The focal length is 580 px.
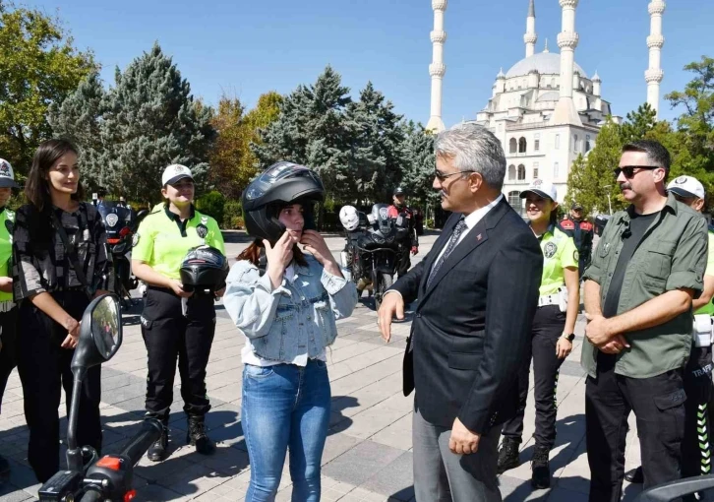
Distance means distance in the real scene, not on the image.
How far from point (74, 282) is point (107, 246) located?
381 millimetres

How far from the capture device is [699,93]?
38.7 metres

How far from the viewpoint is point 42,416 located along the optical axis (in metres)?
3.55

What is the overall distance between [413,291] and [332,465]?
6.37 feet

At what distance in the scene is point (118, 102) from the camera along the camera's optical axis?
31.0 metres

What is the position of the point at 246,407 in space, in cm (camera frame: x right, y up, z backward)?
(-52, -73, -273)

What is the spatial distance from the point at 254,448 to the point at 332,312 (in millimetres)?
737

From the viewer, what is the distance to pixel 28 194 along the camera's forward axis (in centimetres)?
344

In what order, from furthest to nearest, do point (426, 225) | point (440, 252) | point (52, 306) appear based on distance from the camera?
1. point (426, 225)
2. point (52, 306)
3. point (440, 252)

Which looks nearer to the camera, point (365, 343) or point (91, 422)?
point (91, 422)

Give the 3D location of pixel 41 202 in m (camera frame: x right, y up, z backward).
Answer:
(-1.86, 0.29, -3.44)

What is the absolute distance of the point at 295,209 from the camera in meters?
2.64

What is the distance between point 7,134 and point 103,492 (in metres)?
36.7

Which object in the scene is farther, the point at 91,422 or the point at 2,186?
the point at 2,186

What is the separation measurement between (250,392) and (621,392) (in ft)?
6.33

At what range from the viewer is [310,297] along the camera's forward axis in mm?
2840

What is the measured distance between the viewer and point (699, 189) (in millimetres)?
4207

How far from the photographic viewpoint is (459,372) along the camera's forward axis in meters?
2.38

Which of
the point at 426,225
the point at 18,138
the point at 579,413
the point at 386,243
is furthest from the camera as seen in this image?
the point at 426,225

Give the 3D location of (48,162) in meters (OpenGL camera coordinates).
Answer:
(-1.83, 0.52, -3.45)

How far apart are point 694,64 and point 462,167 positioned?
4467 centimetres

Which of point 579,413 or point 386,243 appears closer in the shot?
point 579,413

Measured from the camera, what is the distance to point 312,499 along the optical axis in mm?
2725
